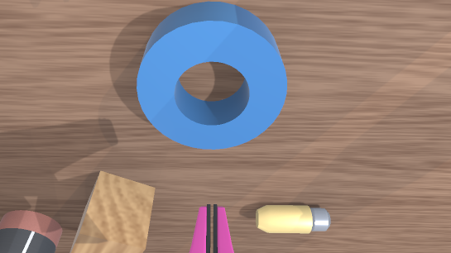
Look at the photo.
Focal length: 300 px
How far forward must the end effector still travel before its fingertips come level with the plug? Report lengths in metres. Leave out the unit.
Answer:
0.047
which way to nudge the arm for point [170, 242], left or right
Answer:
left
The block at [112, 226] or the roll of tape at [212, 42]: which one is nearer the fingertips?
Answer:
roll of tape
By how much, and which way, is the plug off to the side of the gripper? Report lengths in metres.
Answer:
0.054 right
